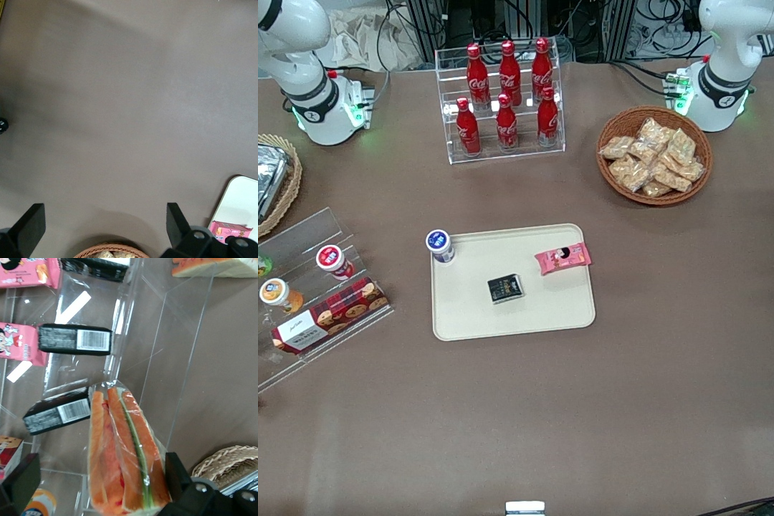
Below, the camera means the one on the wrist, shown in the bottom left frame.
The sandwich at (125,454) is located 1.6 cm from the end effector's fingertips.
